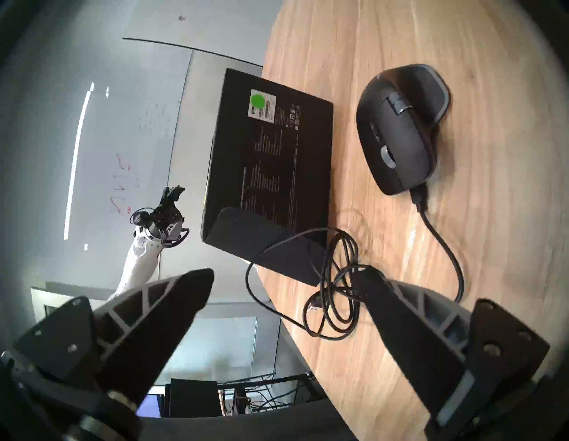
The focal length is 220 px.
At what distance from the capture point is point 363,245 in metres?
0.22

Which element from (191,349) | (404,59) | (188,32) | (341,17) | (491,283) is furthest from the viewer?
(191,349)

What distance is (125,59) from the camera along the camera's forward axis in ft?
5.47

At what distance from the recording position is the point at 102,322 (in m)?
0.06

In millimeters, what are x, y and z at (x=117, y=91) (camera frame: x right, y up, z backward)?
(-1493, 1113, -1679)

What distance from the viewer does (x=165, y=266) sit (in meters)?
1.93

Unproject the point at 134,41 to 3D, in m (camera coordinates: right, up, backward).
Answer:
(-1.415, 1.659, -1.675)

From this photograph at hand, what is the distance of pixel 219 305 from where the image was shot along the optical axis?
2.03m

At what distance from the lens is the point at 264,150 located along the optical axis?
0.26 metres

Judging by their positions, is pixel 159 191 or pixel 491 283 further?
pixel 159 191

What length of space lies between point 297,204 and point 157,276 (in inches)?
82.71

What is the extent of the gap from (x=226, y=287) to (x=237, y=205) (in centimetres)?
210.3

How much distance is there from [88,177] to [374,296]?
7.733 feet

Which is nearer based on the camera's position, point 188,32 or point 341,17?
point 341,17

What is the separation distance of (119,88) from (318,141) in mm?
2319

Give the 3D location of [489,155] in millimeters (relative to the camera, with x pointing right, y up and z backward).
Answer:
(133, 37, -115)

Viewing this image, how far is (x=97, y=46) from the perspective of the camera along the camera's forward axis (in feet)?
5.06

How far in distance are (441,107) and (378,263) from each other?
0.463 ft

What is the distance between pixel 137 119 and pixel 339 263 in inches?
88.01

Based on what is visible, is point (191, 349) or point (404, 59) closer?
point (404, 59)

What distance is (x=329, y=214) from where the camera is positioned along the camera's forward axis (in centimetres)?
28.4

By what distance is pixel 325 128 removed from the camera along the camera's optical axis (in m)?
0.29

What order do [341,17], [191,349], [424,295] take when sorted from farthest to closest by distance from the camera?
[191,349] > [341,17] > [424,295]
